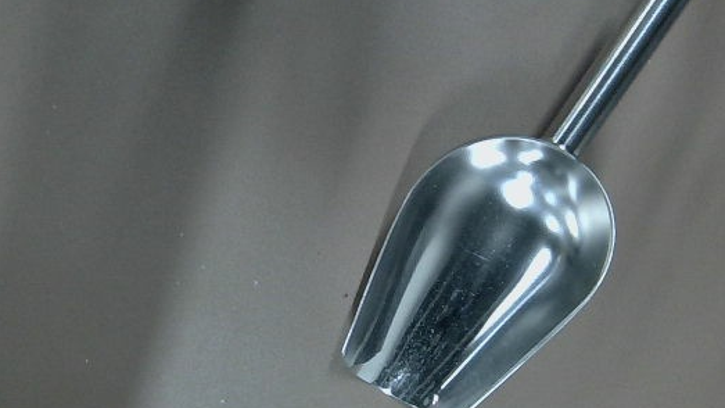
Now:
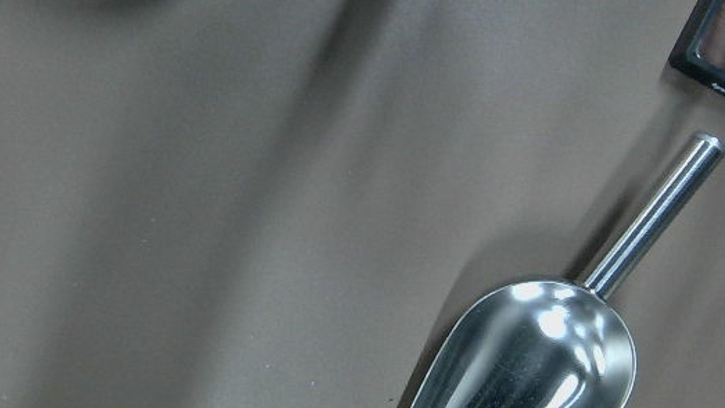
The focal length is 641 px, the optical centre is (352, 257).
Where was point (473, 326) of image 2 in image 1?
[427, 203]
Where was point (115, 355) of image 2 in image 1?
[29, 266]
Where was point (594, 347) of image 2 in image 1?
[566, 214]
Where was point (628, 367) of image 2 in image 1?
[606, 232]
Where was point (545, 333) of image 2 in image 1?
[510, 204]
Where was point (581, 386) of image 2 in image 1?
[554, 260]
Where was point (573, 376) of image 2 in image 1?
[545, 250]
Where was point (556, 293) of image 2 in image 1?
[521, 157]
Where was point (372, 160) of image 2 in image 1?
[301, 18]
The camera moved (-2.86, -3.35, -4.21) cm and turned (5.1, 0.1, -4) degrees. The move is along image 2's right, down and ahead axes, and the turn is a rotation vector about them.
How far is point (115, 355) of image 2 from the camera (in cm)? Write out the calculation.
In image 1: (29, 266)
Lens distortion: small
Corrected for the turn = (29, 266) rotated by (-5.1, -0.1, 4) degrees = (25, 301)
Disparity in x = 25 - 115 = -90 px
Pixels from centre = 25 - 352 = -327 px
Depth = (focal length · move right - pixels from centre · move ahead) / disparity = (641 · (-2.86) - (-327) · (-4.21)) / (-90) = (-1833.26 - 1376.67) / (-90) = -3209.93 / (-90) = 35.7 cm
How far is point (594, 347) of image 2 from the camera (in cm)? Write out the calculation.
In image 1: (566, 214)
Lens distortion: small
Corrected for the turn = (566, 214) rotated by (-5.1, -0.1, 4) degrees = (565, 286)
Disparity in y = 286 - 347 = -61 px
Pixels from centre = 286 - 257 = 29 px
Depth = (focal length · move down - pixels from centre · move ahead) / disparity = (641 · (-3.35) - 29 · (-4.21)) / (-61) = (-2147.35 - (-122.09)) / (-61) = -2025.26 / (-61) = 33.2 cm
